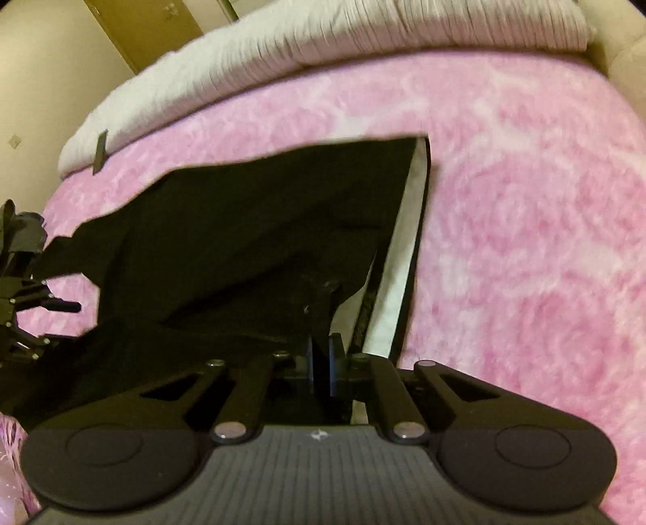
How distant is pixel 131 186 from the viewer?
52.4 centimetres

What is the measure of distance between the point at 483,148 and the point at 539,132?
0.077m

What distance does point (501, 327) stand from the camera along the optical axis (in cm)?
17.2

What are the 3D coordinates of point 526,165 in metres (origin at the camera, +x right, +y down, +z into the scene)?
(0.184, -0.105, 0.220)

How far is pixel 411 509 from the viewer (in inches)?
1.49

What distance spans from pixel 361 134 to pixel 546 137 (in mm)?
213

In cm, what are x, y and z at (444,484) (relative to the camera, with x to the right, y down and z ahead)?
(2.1, 3.7, 4.2)

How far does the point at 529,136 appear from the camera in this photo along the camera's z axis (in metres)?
0.235

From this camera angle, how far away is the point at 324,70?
1.547ft

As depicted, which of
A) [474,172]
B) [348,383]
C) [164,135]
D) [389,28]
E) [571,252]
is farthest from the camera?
[164,135]

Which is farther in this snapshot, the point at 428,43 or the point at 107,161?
the point at 107,161

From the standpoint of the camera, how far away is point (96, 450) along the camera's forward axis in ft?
0.138

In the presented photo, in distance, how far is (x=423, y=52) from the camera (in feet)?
1.294

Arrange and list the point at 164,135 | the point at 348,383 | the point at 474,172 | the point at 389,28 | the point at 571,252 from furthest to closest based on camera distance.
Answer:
1. the point at 164,135
2. the point at 389,28
3. the point at 474,172
4. the point at 571,252
5. the point at 348,383

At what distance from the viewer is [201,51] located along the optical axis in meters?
0.552

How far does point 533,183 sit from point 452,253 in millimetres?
107

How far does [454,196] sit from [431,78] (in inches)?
9.85

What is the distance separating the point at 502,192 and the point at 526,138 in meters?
0.091

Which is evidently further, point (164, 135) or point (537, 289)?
point (164, 135)

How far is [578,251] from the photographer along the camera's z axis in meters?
0.166

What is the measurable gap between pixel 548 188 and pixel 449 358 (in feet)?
0.563

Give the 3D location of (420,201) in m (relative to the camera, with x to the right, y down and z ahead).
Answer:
(0.076, -0.063, 0.232)

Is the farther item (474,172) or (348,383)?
(474,172)
